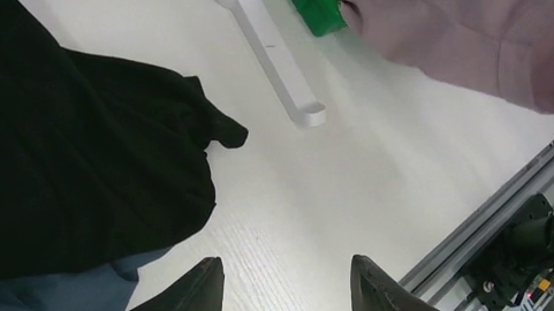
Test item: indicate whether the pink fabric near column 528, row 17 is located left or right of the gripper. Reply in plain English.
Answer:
The lateral correction needed for the pink fabric near column 528, row 17 is to the right.
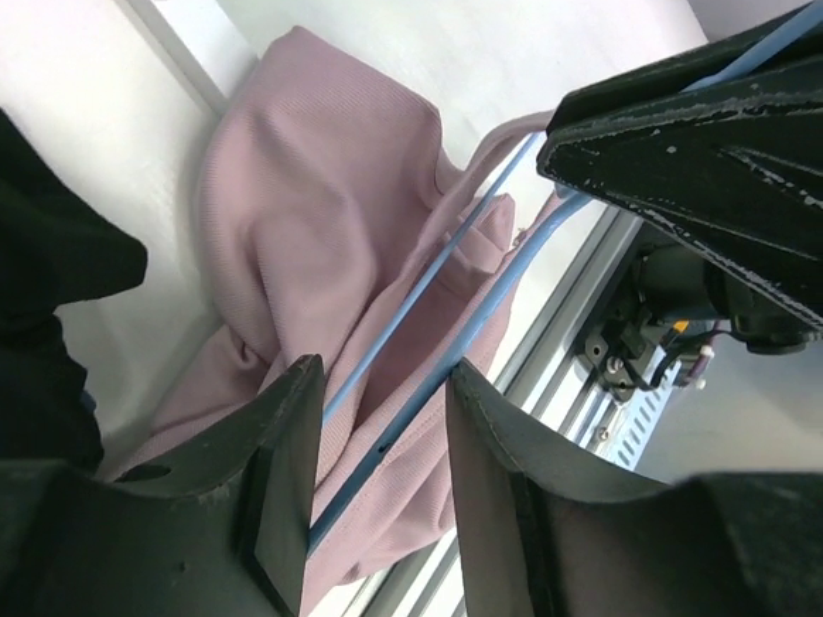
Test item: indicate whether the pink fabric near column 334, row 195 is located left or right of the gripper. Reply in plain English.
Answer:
The lateral correction needed for the pink fabric near column 334, row 195 is to the left.
